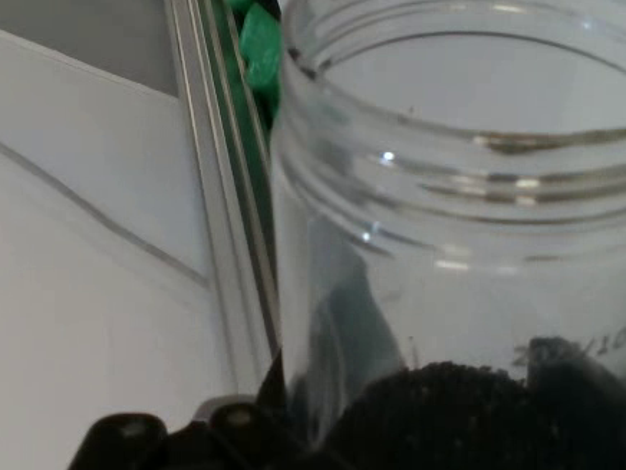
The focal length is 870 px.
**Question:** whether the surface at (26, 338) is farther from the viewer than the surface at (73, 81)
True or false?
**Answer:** false

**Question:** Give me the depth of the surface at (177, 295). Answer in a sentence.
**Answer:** From where the picture was taken, the surface at (177, 295) is about 73.1 centimetres away.

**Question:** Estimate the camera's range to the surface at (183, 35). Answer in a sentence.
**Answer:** The surface at (183, 35) has a depth from the camera of 95.9 centimetres.

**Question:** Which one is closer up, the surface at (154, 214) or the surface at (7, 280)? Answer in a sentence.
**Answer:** Depth-wise, of the surface at (154, 214) and the surface at (7, 280), the nearer is the surface at (7, 280).

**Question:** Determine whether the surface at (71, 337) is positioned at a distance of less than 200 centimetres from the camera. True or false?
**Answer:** true

